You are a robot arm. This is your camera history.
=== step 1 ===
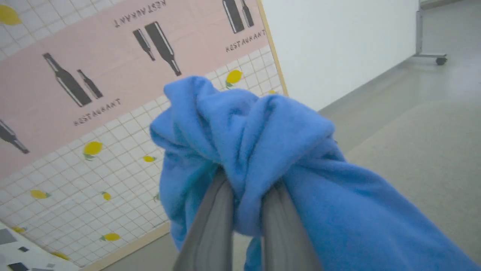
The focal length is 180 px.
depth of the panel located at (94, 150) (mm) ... 652
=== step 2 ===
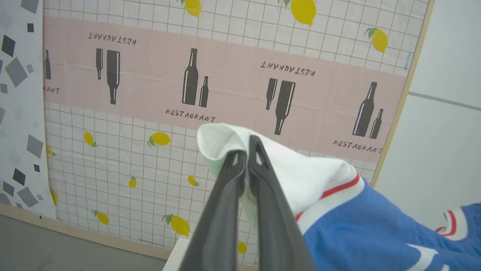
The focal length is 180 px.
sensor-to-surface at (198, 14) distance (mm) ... 559
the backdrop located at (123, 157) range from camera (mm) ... 676
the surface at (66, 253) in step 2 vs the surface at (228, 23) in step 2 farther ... surface at (66, 253) in step 2
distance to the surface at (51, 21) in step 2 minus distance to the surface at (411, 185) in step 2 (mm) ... -267
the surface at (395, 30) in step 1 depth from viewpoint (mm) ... 1180
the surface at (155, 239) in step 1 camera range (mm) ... 905
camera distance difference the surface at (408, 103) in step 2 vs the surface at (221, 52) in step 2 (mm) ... 188
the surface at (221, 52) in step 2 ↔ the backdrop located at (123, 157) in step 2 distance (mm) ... 521
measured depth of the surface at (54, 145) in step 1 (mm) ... 602
